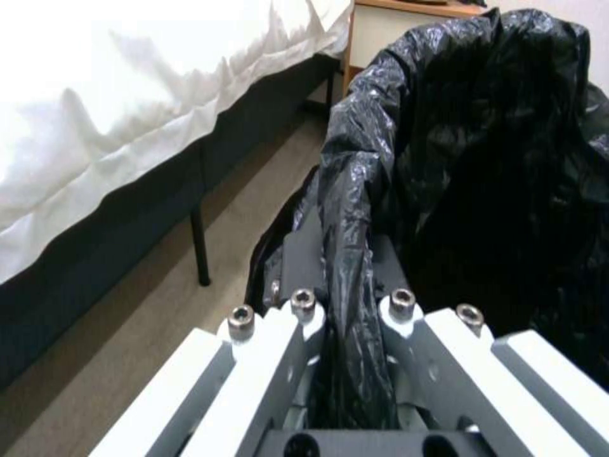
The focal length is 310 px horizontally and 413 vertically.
The estimated depth of the crinkled black bag at 469,158 from the camera is 18 cm.
The camera sees the surface at 104,315 at a depth of 68 cm.
Measured from the camera, the farther of the surface at 161,347 and the surface at 75,279 is the surface at 161,347.
The surface at 531,275 is farther from the camera than the surface at 361,386 by 12 cm.
